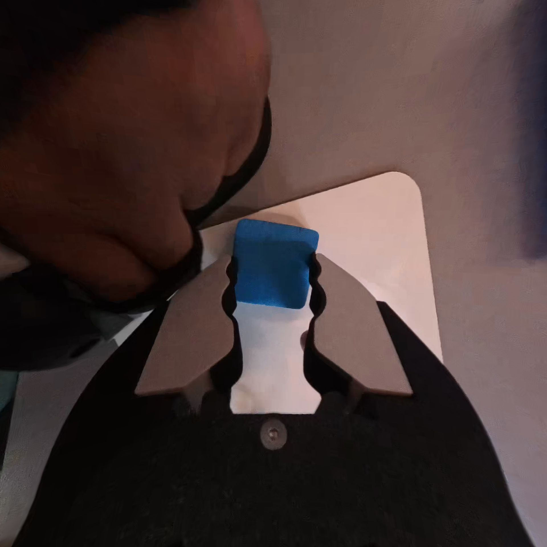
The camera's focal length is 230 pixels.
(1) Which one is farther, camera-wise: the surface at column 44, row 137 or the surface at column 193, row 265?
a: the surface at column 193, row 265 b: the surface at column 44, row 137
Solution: a
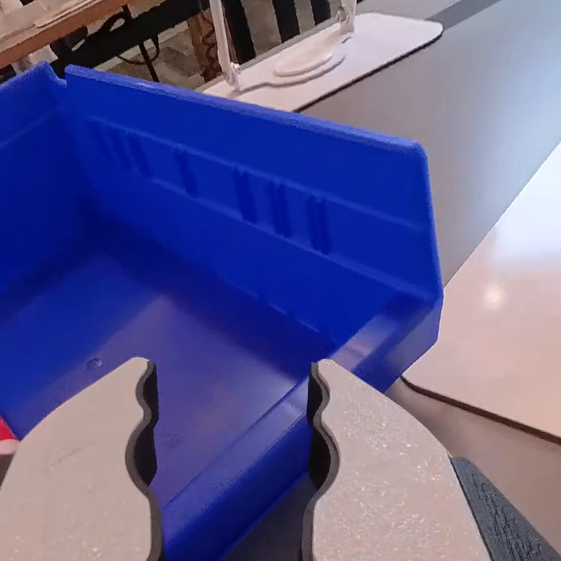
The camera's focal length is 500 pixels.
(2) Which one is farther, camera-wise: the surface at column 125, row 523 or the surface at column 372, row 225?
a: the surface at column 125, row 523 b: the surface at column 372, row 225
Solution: b
